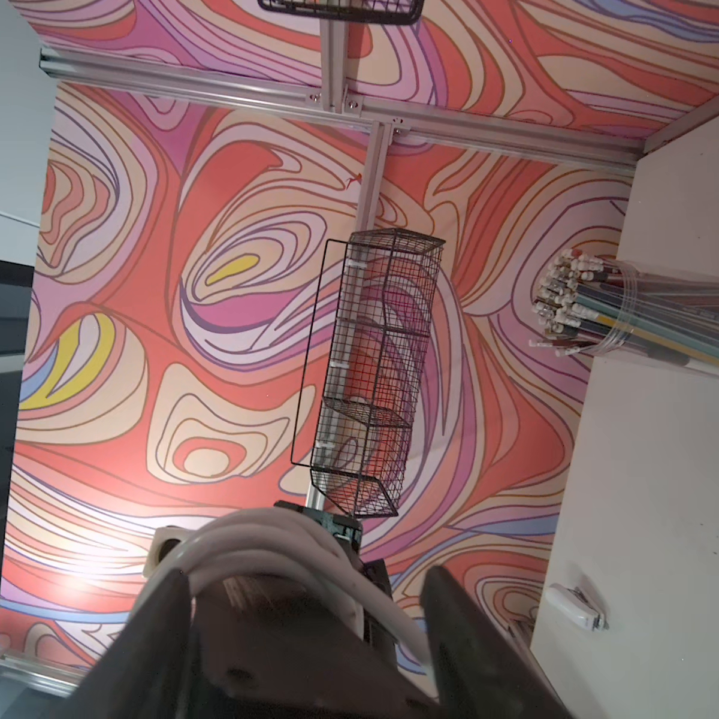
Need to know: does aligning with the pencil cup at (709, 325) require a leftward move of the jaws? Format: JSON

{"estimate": false}

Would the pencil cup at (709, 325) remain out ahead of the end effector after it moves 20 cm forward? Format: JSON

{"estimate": true}

